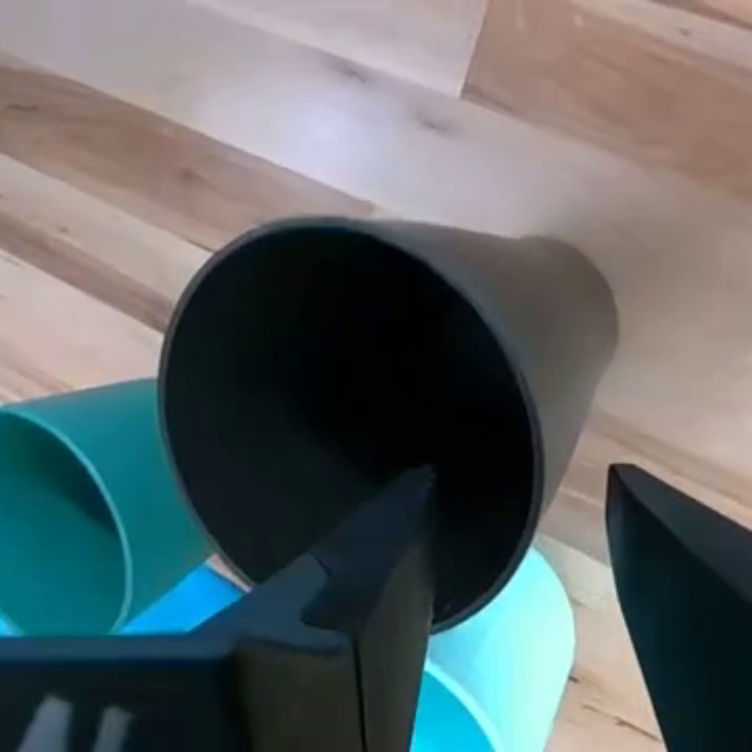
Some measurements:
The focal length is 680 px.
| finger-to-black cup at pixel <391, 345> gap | 10.3cm |
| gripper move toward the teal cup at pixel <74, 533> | 15.3cm to the left, 8.3cm down, 11.4cm forward |
